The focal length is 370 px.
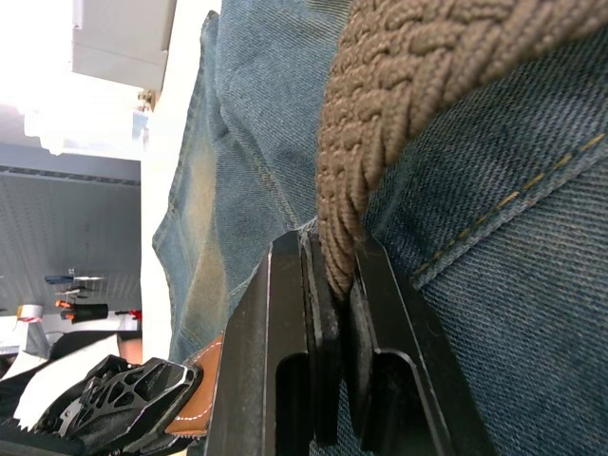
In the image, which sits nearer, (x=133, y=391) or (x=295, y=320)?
(x=295, y=320)

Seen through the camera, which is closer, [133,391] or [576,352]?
[576,352]

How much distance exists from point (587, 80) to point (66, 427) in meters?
0.20

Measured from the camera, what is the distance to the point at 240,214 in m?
0.16

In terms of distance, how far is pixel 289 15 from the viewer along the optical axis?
132mm

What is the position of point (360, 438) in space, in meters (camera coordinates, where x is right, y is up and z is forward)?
(0.010, -0.037, 0.064)

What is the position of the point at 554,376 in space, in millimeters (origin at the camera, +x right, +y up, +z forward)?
(47, -29, 69)

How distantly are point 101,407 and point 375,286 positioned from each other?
0.14 m

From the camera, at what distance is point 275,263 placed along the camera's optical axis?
7.1 cm

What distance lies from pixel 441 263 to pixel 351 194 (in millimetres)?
34

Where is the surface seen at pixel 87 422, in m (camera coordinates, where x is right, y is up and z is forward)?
(-0.085, -0.078, 0.143)

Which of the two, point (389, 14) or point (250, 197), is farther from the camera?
point (250, 197)

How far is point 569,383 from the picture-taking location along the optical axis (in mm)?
67

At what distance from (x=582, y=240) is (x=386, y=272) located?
0.117ft

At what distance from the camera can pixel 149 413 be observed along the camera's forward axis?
0.453 ft

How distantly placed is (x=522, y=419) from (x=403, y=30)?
0.249ft

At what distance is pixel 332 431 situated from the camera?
6.4 cm

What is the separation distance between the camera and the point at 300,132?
11.7 cm

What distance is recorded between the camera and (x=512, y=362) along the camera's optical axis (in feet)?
0.24

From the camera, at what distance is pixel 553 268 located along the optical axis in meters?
0.07

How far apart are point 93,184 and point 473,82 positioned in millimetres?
897
